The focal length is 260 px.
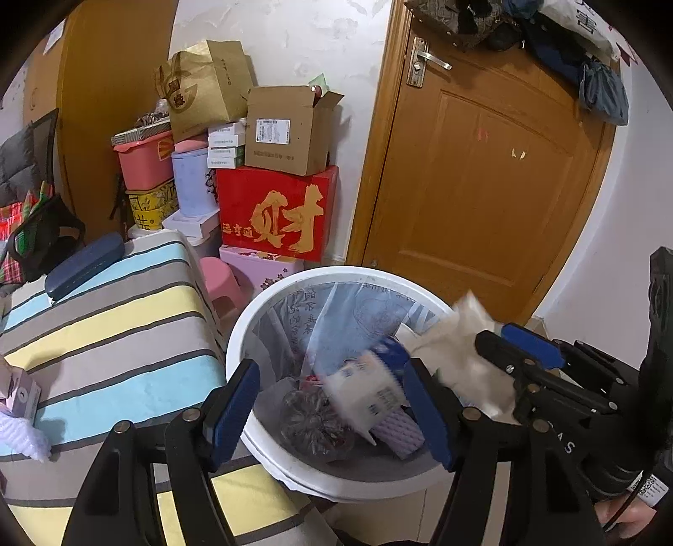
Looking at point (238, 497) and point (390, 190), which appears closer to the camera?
point (238, 497)

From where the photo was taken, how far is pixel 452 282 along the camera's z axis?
95.4 centimetres

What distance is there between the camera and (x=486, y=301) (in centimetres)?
96.6

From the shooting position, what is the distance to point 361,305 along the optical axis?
31.2cm

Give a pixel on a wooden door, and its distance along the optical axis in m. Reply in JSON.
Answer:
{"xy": [484, 189], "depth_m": 0.693}

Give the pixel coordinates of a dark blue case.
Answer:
[84, 265]

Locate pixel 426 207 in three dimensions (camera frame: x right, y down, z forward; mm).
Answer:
(313, -293, 793)

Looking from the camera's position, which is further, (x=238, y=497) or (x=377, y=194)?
(x=377, y=194)

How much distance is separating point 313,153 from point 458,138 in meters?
0.45

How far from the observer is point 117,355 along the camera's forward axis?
17.2cm

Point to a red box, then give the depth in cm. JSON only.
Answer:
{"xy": [278, 210], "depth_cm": 78.8}

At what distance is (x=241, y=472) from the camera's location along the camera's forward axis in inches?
5.15

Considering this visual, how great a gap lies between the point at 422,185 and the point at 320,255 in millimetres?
422

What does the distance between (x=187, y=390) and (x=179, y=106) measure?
2.713 feet

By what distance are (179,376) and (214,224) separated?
0.80 meters

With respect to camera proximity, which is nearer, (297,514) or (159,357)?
(297,514)

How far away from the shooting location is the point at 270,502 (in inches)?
4.71

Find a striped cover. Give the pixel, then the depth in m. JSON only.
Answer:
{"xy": [118, 328], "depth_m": 0.194}

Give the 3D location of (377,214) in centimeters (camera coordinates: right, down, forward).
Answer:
(15.4, -27.7, 85.5)

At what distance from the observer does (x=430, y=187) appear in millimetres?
745

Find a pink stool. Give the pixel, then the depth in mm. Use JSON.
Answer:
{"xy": [219, 282], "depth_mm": 756}

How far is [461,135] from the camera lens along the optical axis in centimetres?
60.6

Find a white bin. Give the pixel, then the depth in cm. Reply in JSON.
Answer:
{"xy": [253, 319], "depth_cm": 22.0}
